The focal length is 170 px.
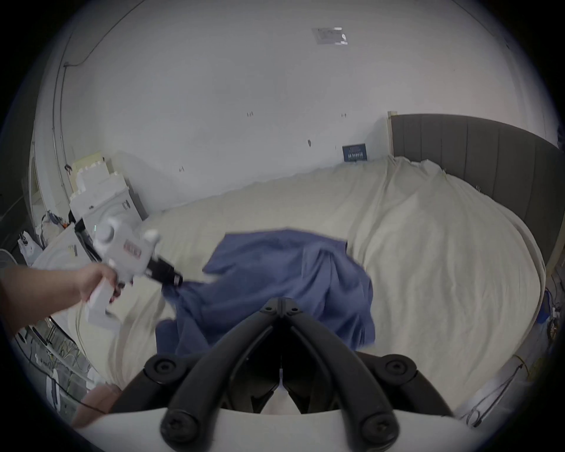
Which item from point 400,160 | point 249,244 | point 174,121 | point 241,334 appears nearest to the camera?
point 241,334

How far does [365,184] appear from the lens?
59.5 centimetres

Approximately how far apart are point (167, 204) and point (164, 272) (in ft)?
4.13

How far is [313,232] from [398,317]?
0.27 meters

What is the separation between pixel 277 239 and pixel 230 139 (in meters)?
0.94

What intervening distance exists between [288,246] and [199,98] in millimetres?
1209

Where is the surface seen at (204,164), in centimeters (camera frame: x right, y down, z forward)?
(-57.9, -45.7, 109.9)

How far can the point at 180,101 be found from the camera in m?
0.85

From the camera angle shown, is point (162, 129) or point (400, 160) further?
point (162, 129)

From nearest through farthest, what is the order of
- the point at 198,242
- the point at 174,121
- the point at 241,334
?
1. the point at 241,334
2. the point at 198,242
3. the point at 174,121

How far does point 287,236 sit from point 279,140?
33.59 inches

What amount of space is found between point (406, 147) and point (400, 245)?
0.82 meters

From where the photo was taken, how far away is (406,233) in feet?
1.06

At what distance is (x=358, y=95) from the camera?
0.83 meters

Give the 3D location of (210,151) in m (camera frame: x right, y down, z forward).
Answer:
(-0.516, -0.539, 1.050)

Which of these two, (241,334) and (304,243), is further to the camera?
(304,243)

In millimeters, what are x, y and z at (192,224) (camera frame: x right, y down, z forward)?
(-409, -11, 691)

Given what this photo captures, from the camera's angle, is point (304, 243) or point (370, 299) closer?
point (370, 299)

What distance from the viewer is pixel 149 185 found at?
1.17m

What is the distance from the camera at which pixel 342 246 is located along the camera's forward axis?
0.33 m

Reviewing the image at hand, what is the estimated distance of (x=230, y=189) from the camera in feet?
3.91

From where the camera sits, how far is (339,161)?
3.533 feet

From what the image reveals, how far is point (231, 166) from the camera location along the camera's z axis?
1.11 m
